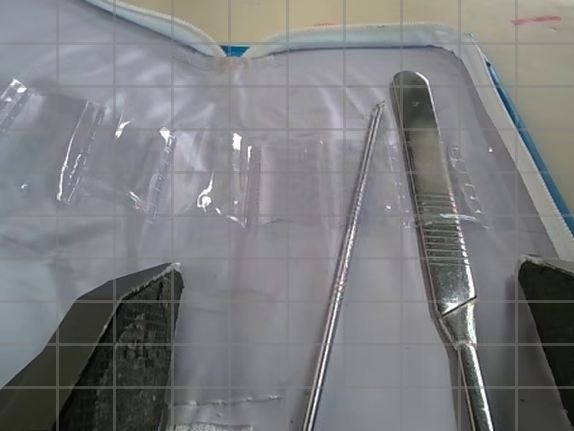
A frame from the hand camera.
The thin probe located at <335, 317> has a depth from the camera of 9.7 cm.
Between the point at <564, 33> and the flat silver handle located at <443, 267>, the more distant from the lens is the point at <564, 33>.
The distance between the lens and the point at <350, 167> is 12.7 cm.
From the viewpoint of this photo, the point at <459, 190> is 12.0 cm away.
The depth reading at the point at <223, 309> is 10.0 cm.
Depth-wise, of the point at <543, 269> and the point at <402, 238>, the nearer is the point at <543, 269>.
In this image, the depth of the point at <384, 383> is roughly 8.7 cm.
